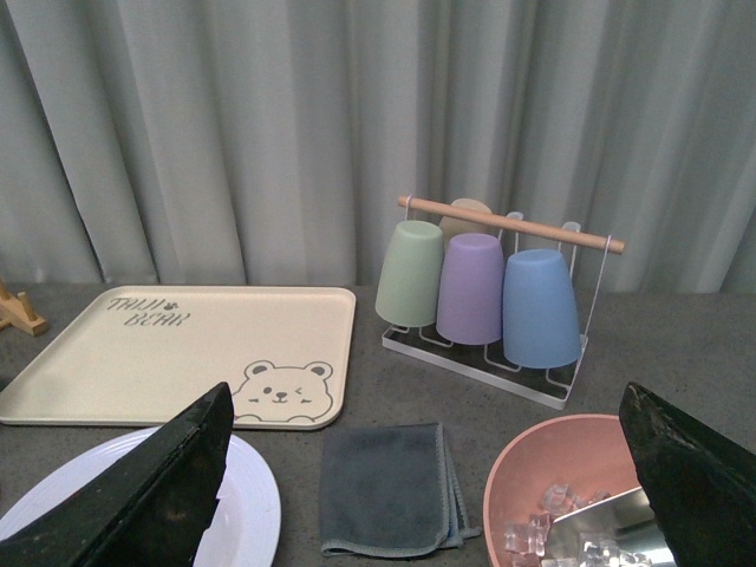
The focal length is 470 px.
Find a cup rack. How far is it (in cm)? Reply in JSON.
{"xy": [547, 386], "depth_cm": 52.7}
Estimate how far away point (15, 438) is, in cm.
48.6
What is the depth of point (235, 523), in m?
0.375
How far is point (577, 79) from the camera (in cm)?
59.9
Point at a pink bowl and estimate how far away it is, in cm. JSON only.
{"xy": [581, 451], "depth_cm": 37.3}
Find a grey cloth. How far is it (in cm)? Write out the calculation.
Location: (392, 502)
Opposite edges: (320, 495), (459, 489)
Size in pixels = √((459 − 320)² + (495 − 489)²) = 139 px
Actual size ≈ 12.3 cm
Depth = focal length × actual size ÷ size in pixels = 470 × 12.3 ÷ 139 = 41.6 cm
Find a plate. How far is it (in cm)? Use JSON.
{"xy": [240, 538], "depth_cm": 36.2}
